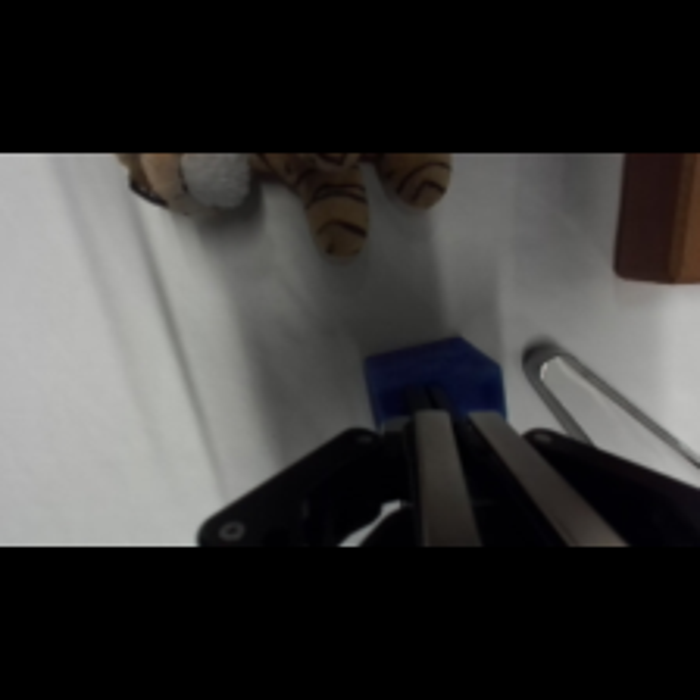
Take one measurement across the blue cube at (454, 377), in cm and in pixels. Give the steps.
Physical size ≈ 5.7 cm
Opposite edges: (368, 384), (502, 374)
Size in the image = √((502 − 368)² + (384 − 374)²) = 134 px
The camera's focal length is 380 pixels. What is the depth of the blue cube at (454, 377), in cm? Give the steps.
Distance from the camera = focal length × physical size / size in the image = 380 × 5.7 / 134 = 16.2 cm
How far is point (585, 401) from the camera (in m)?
0.221
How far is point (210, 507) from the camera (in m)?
0.230
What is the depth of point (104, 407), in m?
0.213
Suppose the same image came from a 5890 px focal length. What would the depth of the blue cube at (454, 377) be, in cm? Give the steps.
Distance from the camera = focal length × physical size / size in the image = 5890 × 5.7 / 134 = 250.5 cm
